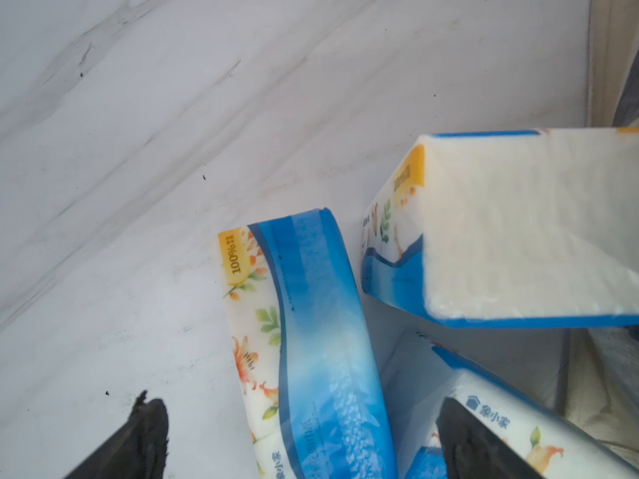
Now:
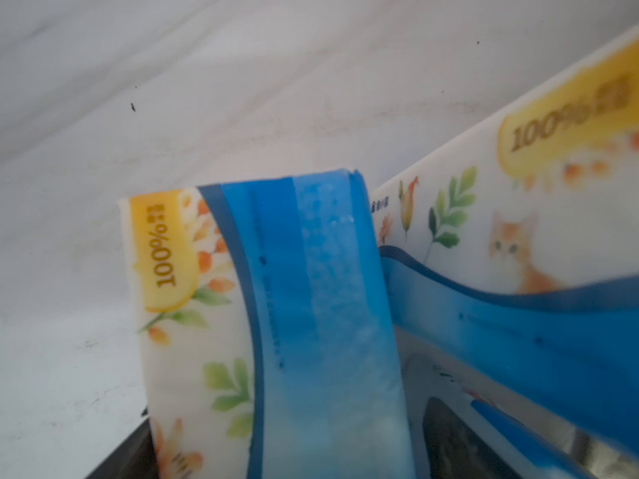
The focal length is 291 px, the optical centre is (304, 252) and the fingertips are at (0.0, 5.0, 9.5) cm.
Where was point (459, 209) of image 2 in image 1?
[387, 220]
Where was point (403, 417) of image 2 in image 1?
[364, 332]
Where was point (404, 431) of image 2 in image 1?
[364, 338]
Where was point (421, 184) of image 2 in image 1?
[378, 207]
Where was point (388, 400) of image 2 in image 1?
[351, 322]
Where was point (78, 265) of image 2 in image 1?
[181, 276]
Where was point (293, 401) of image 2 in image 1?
[300, 326]
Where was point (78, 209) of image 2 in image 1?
[178, 242]
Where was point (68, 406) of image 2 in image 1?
[174, 370]
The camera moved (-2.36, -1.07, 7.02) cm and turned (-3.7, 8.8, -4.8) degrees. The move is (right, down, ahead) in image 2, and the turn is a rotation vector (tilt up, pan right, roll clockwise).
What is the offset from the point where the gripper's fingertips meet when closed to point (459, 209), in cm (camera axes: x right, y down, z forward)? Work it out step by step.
Match in image 1: (387, 220)
Lens distortion: small
With the camera's turn undone = (387, 220) rotated by (3.7, -8.8, 4.8) degrees = (344, 207)
Disparity in x = 344 − 459 = -115 px
Pixels from centre = 344 − 304 = 40 px
Depth = (focal length × move right − pixels from centre × move ahead) / disparity = (291 × (-2.36) − 40 × 7.02) / (-115) = (-686.76 − 280.8) / (-115) = -967.56 / (-115) = 8.4 cm
Right of the camera = (x − centre x) × depth / focal length = (459 − 304) × 8.4 / 291 = 4.5 cm
Down from the camera = (y − centre y) × depth / focal length = (209 − 252) × 8.4 / 291 = -1.2 cm
From the fingertips = (right, down, depth) − fingertips = (4.5, -1.2, 8.4) − (0.0, 5.0, 9.5) = (4.5, -6.2, -1.1) cm
Between the fingers? no
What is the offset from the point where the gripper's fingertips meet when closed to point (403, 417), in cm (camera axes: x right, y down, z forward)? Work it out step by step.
Match in image 1: (364, 332)
Lens distortion: small
With the camera's turn undone = (364, 332) rotated by (3.7, -8.8, 4.8) degrees = (312, 314)
Disparity in y = 314 − 417 = -103 px
Pixels from centre = 314 − 252 = 62 px
Depth = (focal length × move down − pixels from centre × move ahead) / disparity = (291 × (-1.07) − 62 × 7.02) / (-103) = (-311.37 − 435.24) / (-103) = -746.61 / (-103) = 7.2 cm
Right of the camera ≈ 2.5 cm
Down from the camera ≈ 3.9 cm
From the fingertips = (right, down, depth) − fingertips = (2.5, 3.9, 7.2) − (0.0, 5.0, 9.5) = (2.5, -1.1, -2.3) cm
Between the fingers? no
